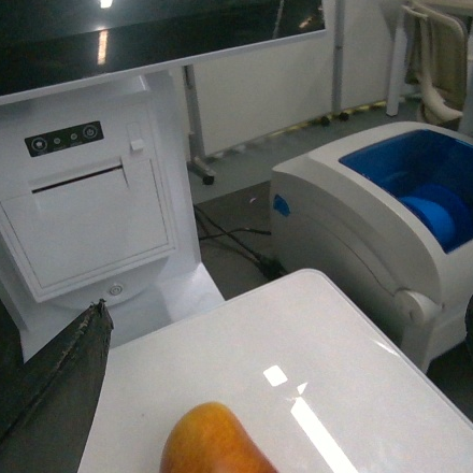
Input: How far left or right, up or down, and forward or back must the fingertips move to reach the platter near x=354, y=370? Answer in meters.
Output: 0.073 metres right, then 0.190 metres down, then 0.149 metres forward
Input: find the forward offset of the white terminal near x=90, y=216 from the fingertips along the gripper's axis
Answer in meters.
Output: 0.216 metres
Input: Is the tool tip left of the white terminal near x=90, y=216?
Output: nope
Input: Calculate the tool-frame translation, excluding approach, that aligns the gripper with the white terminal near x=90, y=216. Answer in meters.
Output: 0.126 metres left, then 0.094 metres down
